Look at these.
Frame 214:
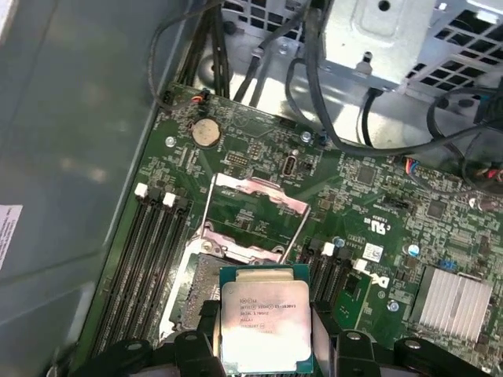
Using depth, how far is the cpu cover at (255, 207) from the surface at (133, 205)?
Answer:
9.0cm
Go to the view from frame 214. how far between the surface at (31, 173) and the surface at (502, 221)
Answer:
29.9cm
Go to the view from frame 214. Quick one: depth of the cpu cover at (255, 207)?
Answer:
23.0cm
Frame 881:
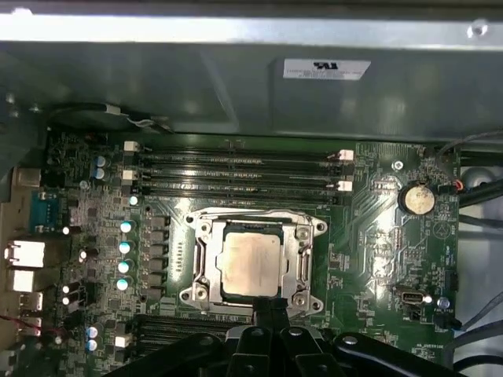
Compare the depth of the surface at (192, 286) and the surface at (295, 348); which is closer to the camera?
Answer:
The surface at (295, 348)
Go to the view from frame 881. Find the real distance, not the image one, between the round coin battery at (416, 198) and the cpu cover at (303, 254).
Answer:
8.7cm
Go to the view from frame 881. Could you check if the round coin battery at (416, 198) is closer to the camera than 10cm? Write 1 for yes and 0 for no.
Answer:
0
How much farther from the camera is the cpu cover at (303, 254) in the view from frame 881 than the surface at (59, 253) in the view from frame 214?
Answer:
4.8cm
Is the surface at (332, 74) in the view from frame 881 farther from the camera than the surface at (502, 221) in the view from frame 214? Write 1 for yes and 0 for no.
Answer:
0
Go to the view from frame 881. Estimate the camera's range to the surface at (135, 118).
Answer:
20.5cm
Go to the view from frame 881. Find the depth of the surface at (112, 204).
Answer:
23.1cm
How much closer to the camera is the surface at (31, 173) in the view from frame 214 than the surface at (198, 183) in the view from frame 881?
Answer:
10.0cm
